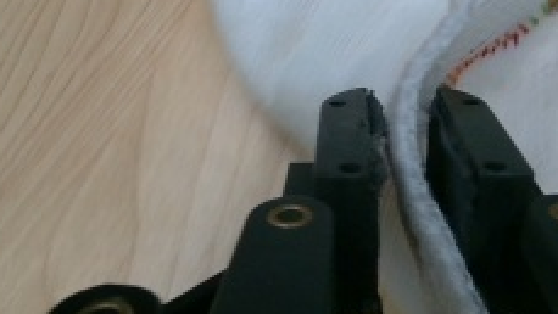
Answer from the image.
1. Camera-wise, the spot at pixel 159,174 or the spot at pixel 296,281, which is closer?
spot at pixel 296,281
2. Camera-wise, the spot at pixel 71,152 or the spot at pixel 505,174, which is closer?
spot at pixel 505,174
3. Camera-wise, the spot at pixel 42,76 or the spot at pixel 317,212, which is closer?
spot at pixel 317,212
